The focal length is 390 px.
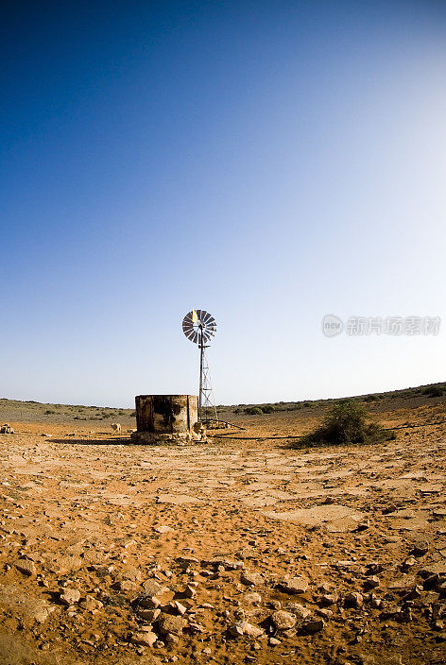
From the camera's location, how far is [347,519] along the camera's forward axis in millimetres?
4682

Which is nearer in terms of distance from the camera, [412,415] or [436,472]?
[436,472]

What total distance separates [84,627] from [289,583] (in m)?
1.57

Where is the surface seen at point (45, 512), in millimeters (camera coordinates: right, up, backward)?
(-2063, -2110, -4584)

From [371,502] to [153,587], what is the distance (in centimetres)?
338

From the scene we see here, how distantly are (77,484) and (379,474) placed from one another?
201 inches

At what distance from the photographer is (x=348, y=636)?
98.0 inches

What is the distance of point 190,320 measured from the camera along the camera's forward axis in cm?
1975

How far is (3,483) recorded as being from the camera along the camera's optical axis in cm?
559

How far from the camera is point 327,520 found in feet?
15.3

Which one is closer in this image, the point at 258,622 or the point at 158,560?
the point at 258,622

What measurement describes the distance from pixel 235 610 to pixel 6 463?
6.00m

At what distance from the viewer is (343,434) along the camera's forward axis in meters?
12.5

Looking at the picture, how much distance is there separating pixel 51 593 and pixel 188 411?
11.3 meters

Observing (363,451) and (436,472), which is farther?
(363,451)

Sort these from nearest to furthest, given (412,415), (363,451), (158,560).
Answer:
(158,560) → (363,451) → (412,415)

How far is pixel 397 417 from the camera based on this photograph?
64.3 ft

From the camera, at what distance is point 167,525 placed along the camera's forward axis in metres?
4.54

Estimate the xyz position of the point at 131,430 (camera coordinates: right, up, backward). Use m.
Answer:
(-4.79, -5.20, -20.66)

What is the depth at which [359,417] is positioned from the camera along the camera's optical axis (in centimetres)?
1271

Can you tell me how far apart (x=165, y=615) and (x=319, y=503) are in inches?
127

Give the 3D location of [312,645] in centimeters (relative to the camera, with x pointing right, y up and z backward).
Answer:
(55, -192, -243)

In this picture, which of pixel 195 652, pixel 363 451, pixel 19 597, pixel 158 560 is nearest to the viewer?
pixel 195 652
